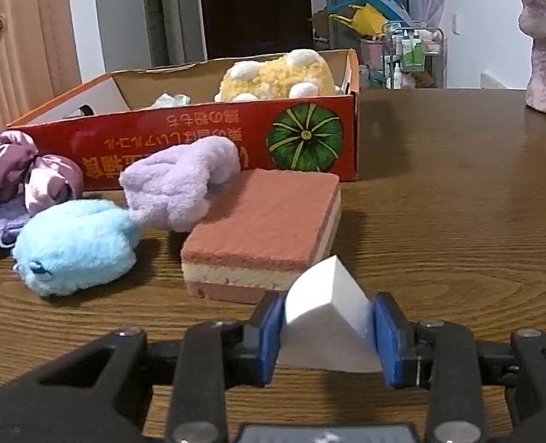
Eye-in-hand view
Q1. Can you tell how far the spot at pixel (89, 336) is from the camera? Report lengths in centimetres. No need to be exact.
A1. 22 centimetres.

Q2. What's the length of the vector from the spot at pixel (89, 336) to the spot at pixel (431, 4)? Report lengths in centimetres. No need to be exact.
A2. 232 centimetres.

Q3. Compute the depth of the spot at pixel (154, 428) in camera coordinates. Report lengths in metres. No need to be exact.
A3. 0.16 metres.

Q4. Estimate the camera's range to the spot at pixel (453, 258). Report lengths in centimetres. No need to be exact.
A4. 25 centimetres.

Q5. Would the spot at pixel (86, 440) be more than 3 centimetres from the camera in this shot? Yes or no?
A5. Yes.

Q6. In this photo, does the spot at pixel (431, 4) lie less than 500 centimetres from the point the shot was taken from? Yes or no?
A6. Yes.

